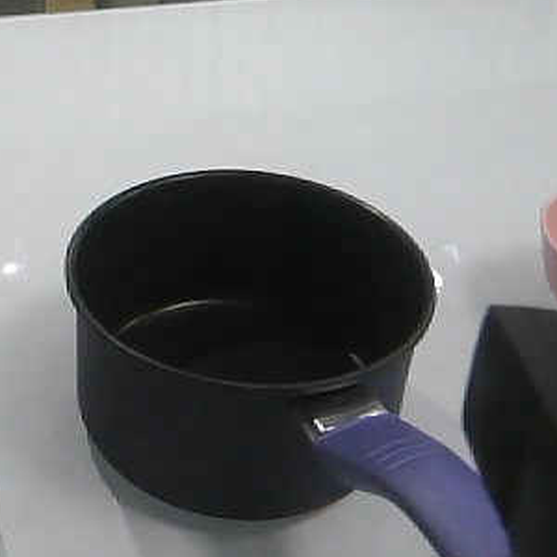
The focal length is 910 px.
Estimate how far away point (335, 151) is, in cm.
70.5
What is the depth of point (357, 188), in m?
0.654
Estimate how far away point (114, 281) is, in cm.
48.2
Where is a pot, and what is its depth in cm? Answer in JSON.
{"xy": [257, 305], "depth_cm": 51.2}
